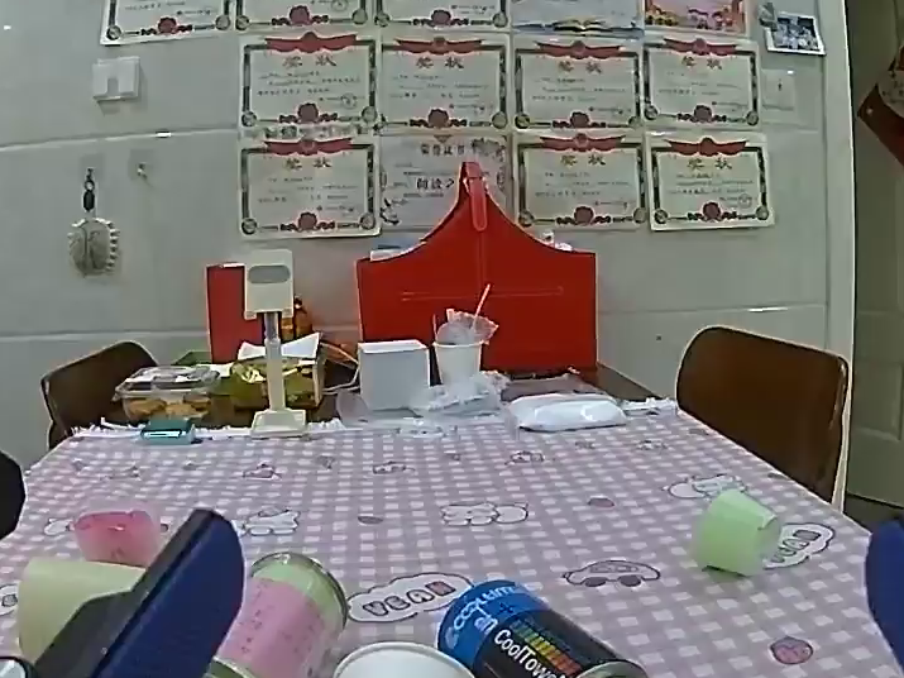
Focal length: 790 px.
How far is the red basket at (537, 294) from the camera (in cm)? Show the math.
Actual size ≈ 41.2 cm
Opposite edges: (357, 268), (594, 264)
Size in pixels = √((594 − 357)² + (268 − 264)²) = 237 px
Depth = focal length × actual size ÷ size in pixels = 790 × 41.2 ÷ 237 = 137.3 cm
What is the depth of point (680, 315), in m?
1.63
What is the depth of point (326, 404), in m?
1.12
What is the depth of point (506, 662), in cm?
34.3
